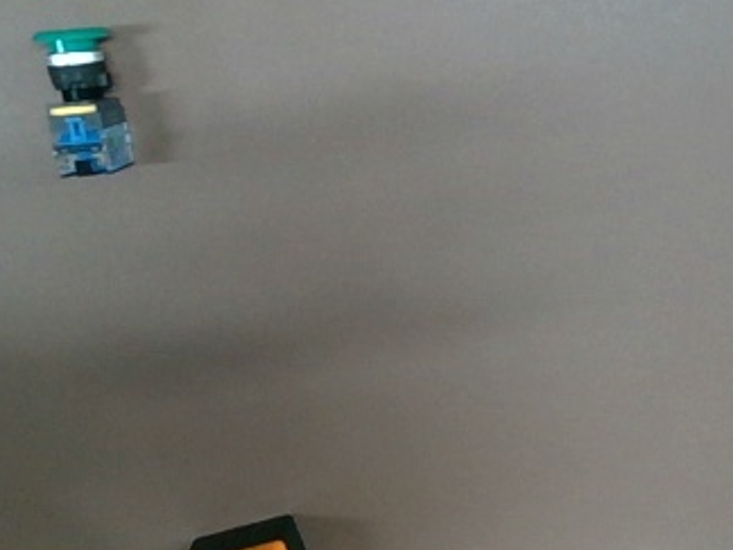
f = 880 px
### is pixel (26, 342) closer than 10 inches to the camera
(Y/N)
N.

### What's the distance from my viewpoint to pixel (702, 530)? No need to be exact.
It's roughly 22 inches from the lens.

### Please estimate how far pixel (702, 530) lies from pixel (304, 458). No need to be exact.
11 inches

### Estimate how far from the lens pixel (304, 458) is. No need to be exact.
Around 23 inches.

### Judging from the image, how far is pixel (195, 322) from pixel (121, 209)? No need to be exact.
approx 3 inches

